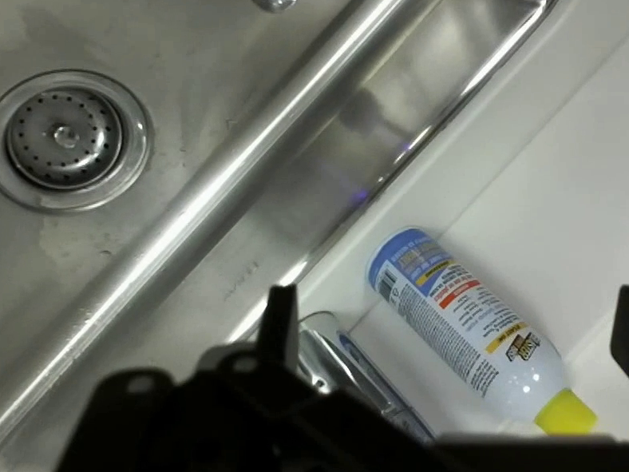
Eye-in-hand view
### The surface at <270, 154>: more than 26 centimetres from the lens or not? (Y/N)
Y

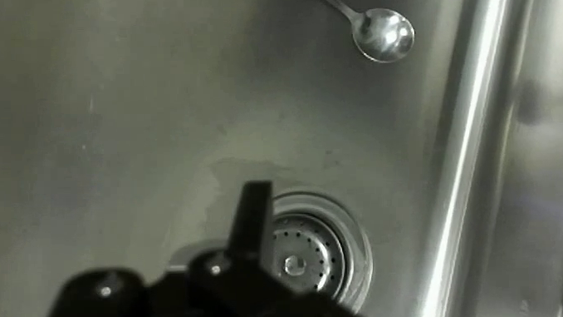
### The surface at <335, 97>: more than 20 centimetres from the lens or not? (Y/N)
Y

